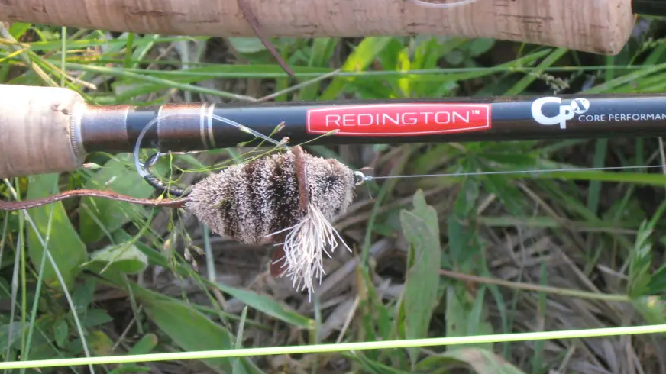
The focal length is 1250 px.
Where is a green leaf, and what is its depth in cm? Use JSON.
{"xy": [421, 266], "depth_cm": 36.3}
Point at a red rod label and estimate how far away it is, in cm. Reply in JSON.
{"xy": [398, 119], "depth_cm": 29.6}
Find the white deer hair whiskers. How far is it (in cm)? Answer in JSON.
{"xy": [308, 249], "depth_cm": 29.1}
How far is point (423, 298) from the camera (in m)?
0.364
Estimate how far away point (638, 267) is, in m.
0.368
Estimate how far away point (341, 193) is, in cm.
29.6
